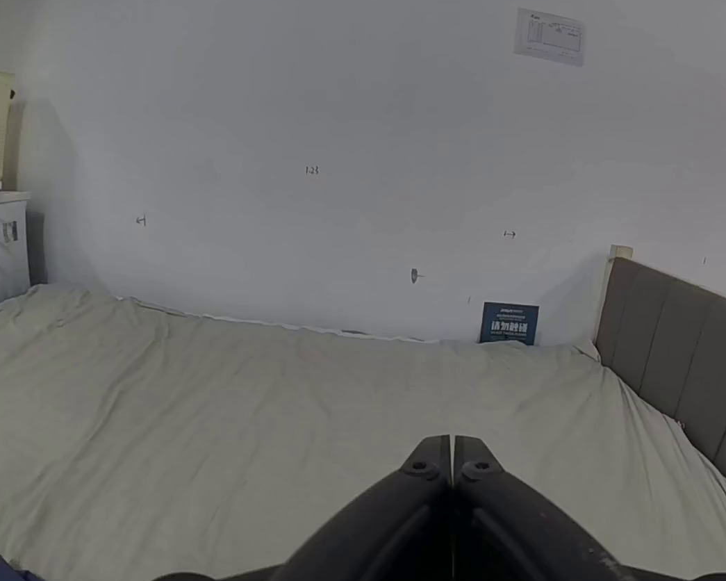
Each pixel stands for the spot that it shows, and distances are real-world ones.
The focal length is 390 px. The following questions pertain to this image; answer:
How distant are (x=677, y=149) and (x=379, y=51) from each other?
100.9cm

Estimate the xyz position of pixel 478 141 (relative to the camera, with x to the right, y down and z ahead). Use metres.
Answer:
(0.321, -0.434, 1.052)

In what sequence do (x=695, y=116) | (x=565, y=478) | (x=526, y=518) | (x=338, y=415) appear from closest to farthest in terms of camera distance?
(x=526, y=518)
(x=565, y=478)
(x=338, y=415)
(x=695, y=116)

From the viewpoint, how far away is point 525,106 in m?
1.003

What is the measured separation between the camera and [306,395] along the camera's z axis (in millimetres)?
791

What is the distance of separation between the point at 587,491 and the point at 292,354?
72.4 centimetres

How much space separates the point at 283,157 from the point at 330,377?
0.671 meters

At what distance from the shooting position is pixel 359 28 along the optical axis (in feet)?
3.353

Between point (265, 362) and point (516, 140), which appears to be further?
point (516, 140)

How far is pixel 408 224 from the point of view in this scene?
1.142 metres

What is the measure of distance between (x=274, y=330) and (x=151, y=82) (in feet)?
3.148

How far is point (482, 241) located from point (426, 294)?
9.17 inches

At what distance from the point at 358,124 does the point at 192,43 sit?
67.5 centimetres

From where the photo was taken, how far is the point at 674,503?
39.5 centimetres

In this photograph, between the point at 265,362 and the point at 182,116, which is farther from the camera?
the point at 182,116

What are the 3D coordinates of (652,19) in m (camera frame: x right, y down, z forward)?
(0.894, -0.906, 0.837)

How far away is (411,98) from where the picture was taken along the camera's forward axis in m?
1.052

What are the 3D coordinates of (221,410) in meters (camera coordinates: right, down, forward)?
(-0.272, 0.220, 0.701)

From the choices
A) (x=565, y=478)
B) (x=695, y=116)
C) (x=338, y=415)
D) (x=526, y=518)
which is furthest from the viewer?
(x=695, y=116)

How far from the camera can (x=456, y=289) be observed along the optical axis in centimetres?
116.4

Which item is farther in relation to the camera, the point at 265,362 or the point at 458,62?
the point at 458,62

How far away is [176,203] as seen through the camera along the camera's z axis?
1.241m

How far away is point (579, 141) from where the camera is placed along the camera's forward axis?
3.269 feet
